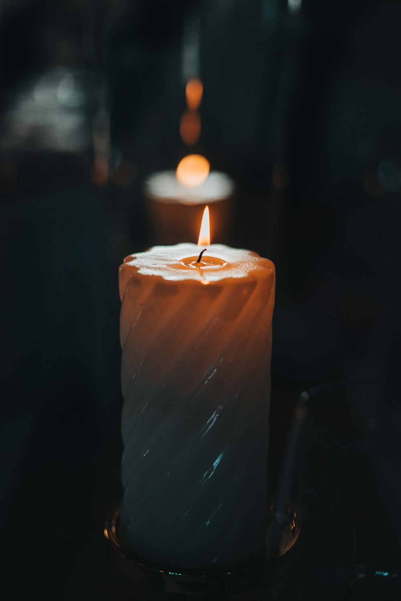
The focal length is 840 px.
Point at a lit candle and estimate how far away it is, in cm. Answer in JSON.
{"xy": [197, 404], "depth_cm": 37.8}
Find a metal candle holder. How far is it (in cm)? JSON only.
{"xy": [208, 577], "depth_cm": 38.2}
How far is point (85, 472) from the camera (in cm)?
48.0
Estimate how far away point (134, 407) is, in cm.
39.0
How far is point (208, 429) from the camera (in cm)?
38.2
